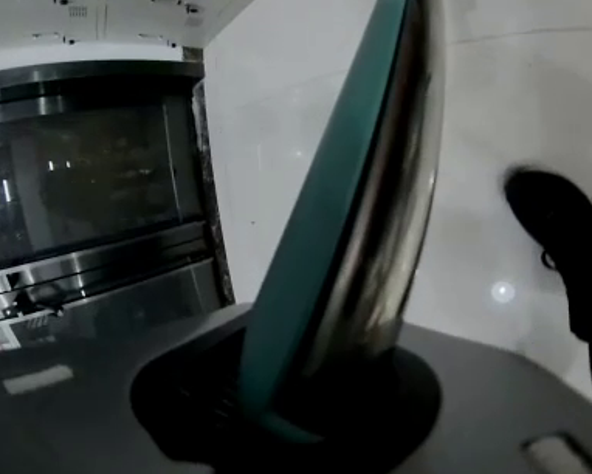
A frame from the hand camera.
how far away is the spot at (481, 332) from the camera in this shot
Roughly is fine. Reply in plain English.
Approximately 16 in.

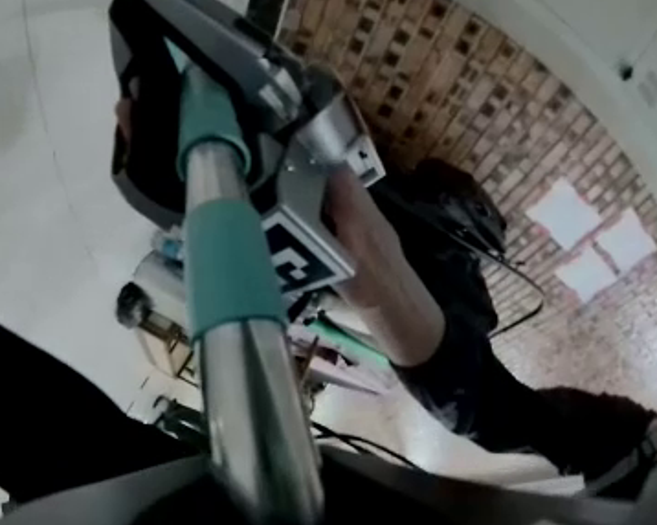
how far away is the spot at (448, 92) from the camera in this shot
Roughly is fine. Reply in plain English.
Approximately 32 in.

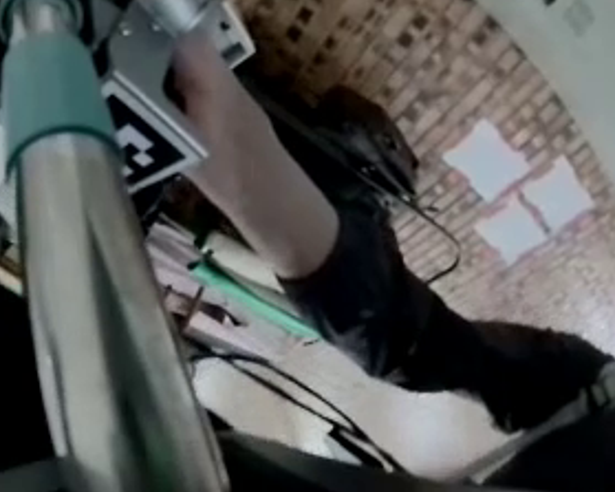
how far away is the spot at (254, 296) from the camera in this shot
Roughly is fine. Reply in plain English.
Approximately 43 in.

